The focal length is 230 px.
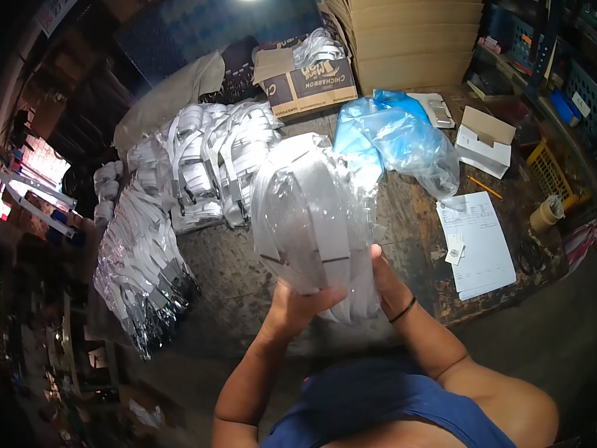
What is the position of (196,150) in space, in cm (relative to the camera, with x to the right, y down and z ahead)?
(-38.1, -26.9, 76.8)

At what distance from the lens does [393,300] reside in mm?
320

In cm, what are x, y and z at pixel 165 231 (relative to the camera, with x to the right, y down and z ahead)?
(-55.8, 3.0, 85.0)

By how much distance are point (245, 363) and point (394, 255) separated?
0.51m

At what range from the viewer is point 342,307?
284mm

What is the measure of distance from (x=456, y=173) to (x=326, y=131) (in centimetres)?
52.1

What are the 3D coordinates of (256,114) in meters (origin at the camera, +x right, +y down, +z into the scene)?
(-0.154, -0.384, 0.745)

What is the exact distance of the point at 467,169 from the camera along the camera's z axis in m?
0.66

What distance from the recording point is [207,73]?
41.46 inches

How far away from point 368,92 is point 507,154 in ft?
2.10

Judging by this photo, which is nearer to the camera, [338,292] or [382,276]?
[338,292]

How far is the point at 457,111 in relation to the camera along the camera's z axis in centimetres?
77.7

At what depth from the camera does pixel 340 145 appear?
30.97 inches

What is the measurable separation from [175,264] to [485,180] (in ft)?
3.88

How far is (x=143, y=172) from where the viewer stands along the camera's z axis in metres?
0.92

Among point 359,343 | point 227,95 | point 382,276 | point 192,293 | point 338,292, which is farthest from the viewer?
point 227,95

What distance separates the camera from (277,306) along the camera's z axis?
11.34 inches

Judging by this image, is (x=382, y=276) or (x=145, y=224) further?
(x=145, y=224)

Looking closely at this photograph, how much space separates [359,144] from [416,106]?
0.31 m

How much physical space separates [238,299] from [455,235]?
2.366 ft

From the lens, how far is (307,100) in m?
0.78

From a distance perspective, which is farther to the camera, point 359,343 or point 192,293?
point 192,293

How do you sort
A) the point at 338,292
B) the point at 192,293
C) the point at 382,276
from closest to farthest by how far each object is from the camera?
1. the point at 338,292
2. the point at 382,276
3. the point at 192,293
